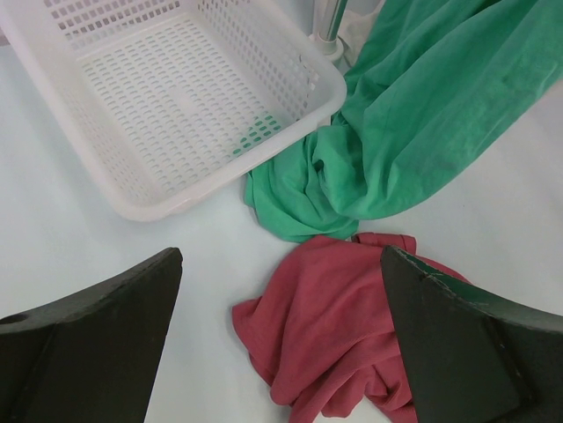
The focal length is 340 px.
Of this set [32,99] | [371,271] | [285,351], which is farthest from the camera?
[32,99]

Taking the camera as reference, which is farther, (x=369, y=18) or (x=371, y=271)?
(x=369, y=18)

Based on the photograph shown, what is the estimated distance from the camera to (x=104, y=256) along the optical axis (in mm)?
381

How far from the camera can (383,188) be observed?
0.337 metres

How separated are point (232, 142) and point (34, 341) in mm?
398

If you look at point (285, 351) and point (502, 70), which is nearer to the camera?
point (502, 70)

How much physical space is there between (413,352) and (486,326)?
4.6cm

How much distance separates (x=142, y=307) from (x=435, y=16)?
30.9 centimetres

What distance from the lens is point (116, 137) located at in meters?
0.425

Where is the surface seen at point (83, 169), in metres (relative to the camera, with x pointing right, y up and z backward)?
(-0.245, 0.054, -0.415)

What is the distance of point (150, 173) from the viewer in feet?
1.371

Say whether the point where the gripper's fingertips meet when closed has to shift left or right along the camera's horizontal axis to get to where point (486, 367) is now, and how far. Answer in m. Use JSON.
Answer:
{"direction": "right", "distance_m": 0.045}

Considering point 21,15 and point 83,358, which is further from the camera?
point 21,15

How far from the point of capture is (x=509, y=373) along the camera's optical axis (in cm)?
6.5

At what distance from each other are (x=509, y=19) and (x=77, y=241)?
44.1 cm

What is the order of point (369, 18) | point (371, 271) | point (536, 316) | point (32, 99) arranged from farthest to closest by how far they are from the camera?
point (369, 18) > point (32, 99) > point (371, 271) > point (536, 316)

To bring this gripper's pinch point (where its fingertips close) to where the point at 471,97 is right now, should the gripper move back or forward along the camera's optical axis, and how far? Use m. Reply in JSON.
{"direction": "forward", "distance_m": 0.094}

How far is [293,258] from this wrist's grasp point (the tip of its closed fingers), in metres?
0.236

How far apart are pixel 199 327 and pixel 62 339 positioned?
31.3 centimetres

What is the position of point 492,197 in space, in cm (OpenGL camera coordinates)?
(27.7, 2.2, -45.6)

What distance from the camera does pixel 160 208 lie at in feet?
0.972

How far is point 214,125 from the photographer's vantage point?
452 mm

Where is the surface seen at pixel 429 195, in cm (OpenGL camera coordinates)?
(13.9, 1.8, -32.7)

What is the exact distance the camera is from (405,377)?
1.084ft

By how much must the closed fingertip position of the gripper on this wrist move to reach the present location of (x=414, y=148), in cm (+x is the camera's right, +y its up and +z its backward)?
(11.6, 7.5, -15.0)

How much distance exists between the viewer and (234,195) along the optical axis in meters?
0.422

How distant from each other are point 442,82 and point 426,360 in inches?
9.61
